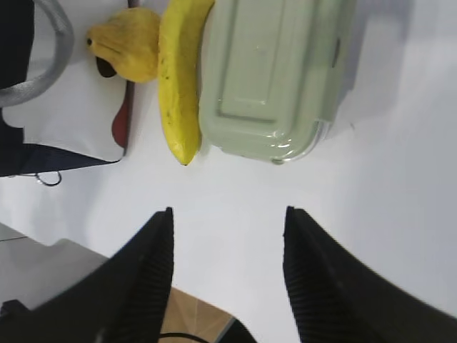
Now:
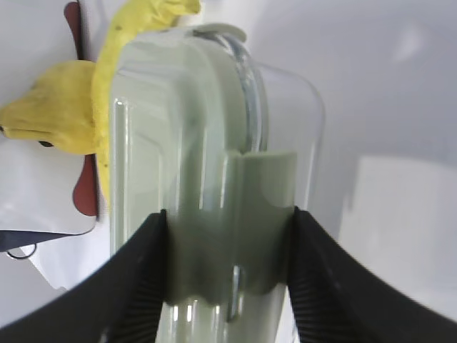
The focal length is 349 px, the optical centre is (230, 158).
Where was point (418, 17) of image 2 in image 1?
out of view
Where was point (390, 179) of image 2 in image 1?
[386, 46]
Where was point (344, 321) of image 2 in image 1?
on the gripper
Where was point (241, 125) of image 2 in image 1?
out of view
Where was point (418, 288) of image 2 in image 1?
[402, 106]
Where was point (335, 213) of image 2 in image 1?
[350, 79]
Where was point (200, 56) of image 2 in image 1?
out of view
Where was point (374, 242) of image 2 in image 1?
[375, 88]
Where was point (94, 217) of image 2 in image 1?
[123, 150]
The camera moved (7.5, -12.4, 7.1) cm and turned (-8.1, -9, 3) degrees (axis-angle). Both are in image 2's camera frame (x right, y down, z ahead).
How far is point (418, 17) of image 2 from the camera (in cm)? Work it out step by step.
In image 1: out of view, so can't triangulate
Depth ≈ 12.4 cm
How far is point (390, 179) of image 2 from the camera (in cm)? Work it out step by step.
In image 1: (386, 46)
Lens distortion: small
Without the rotation = (386, 46) rotated by (8.1, 9, -3) degrees = (462, -36)
Parallax in y = -36 - 179 = -215 px
Pixels from centre = -36 - 158 = -194 px
Depth = (focal length · move down - pixels from centre · move ahead) / parallax = (349 · (-12.4) - (-194) · 7.1) / (-215) = (-4327.6 - (-1377.4)) / (-215) = -2950.2 / (-215) = 13.7 cm
